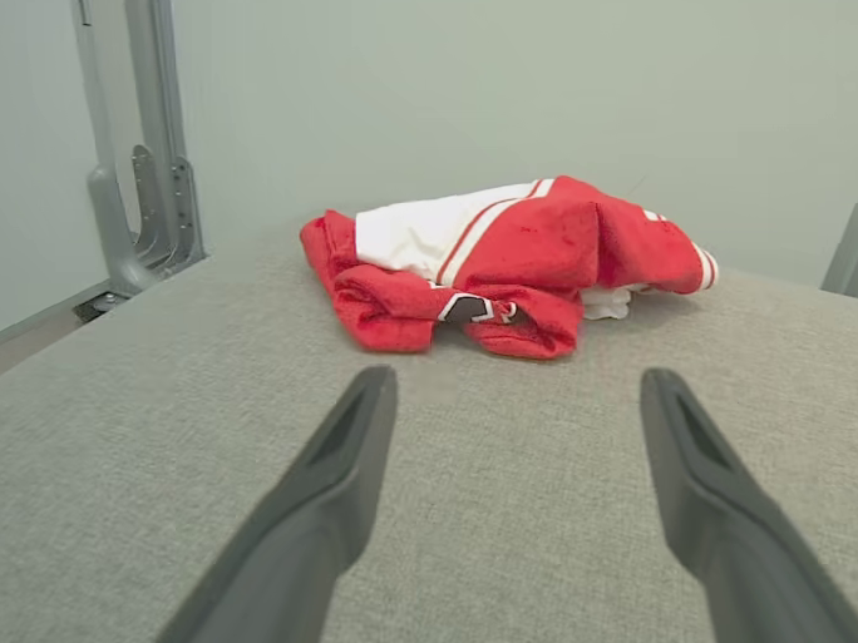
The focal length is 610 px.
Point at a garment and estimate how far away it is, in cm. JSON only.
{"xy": [503, 261], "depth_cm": 32.0}
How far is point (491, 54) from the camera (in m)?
0.71
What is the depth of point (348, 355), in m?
0.31
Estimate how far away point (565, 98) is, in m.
0.72
